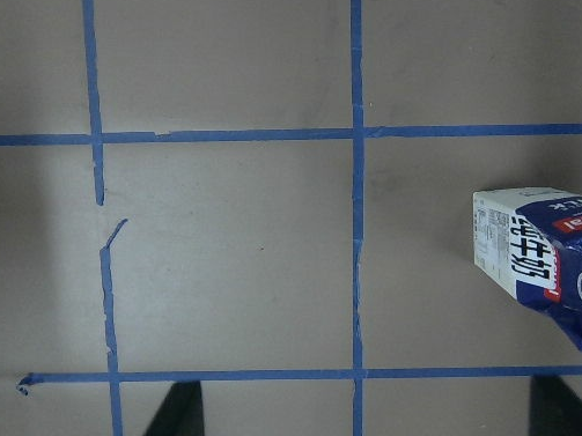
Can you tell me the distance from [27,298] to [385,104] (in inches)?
15.60

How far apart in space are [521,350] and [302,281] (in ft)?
0.749

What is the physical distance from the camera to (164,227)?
52.5cm

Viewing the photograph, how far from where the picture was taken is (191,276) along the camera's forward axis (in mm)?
533

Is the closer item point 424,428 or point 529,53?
point 529,53

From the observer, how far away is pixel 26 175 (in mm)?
523

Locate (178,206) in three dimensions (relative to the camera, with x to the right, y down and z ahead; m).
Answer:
(-0.107, -0.011, 0.521)

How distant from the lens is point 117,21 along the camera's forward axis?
491 mm

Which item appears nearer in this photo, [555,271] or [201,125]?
[555,271]

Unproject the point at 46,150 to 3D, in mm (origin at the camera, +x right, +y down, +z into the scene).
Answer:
(-229, -63, 518)

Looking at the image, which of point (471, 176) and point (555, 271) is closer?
point (555, 271)

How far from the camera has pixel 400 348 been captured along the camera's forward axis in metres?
0.535

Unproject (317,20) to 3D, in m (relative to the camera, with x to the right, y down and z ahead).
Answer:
(0.024, -0.179, 0.479)

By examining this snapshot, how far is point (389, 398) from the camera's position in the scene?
1.790 ft

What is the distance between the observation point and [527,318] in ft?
1.709

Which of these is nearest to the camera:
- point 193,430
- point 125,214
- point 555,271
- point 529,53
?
point 193,430

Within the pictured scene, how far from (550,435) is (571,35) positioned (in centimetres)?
44.4

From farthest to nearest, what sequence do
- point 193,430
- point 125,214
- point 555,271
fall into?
1. point 125,214
2. point 555,271
3. point 193,430

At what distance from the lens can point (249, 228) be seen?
0.520 meters

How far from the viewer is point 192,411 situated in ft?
0.454

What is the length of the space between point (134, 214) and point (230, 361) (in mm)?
173

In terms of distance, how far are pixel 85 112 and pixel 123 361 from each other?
247 mm

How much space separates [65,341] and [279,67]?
0.343 m
